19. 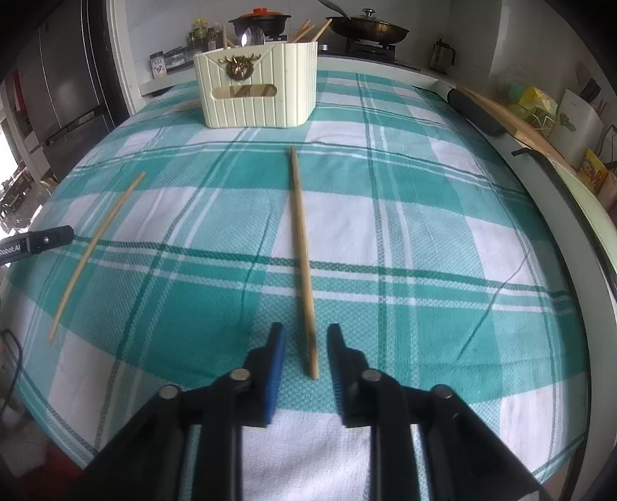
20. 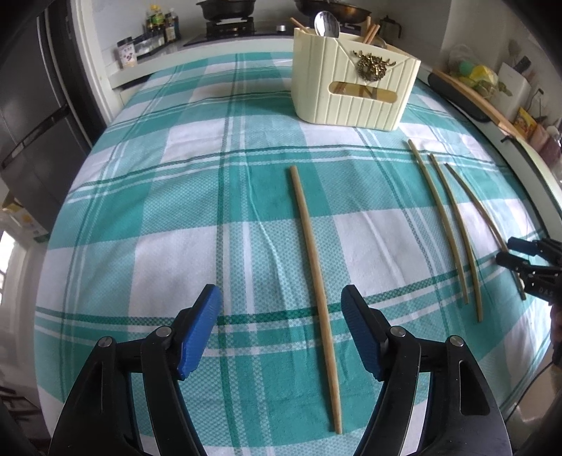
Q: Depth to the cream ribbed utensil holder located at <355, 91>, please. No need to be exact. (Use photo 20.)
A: That's 22 centimetres.
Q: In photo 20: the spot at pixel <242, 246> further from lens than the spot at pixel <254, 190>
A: no
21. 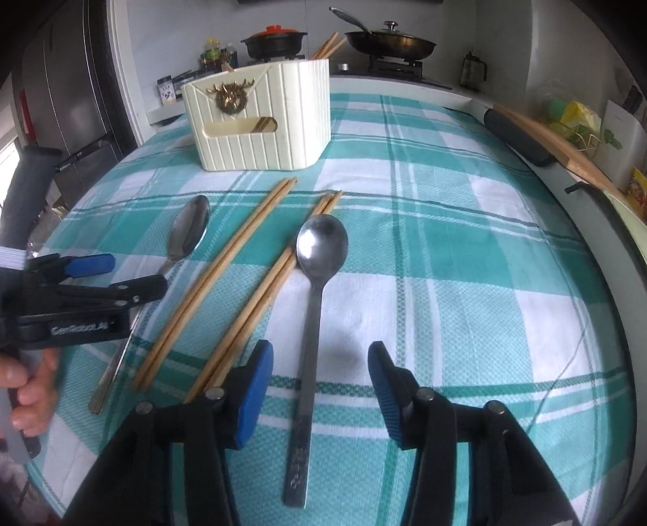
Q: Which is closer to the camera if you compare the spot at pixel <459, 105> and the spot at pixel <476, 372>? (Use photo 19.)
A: Going with the spot at pixel <476, 372>.
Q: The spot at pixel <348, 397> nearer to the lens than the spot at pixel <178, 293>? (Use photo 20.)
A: yes
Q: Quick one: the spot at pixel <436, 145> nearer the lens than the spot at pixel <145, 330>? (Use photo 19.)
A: no
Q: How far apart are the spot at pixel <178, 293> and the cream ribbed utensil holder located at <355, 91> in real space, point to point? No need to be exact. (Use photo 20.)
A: Roughly 29 centimetres.
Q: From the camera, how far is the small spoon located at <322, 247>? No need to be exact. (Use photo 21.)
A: It's 16 centimetres away.
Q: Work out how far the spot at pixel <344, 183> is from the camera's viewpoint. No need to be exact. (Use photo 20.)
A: Depth: 21 centimetres.
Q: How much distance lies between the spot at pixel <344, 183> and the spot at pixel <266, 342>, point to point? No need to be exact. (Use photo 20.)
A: I get 16 centimetres.
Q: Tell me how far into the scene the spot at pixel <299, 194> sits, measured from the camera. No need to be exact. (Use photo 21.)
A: Roughly 23 centimetres.
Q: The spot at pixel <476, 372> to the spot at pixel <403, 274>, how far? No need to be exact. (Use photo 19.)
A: approx 9 centimetres
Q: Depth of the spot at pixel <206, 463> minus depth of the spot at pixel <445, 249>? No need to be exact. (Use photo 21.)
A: Looks like -13 centimetres.
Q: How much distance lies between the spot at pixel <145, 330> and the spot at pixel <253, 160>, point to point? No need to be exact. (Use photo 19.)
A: Just about 20 centimetres.
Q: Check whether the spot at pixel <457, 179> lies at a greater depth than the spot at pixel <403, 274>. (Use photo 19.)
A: yes
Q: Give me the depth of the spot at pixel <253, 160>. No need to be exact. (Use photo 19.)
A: About 24 centimetres from the camera.
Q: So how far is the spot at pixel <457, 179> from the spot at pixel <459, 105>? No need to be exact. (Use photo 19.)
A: Roughly 36 centimetres in a straight line.
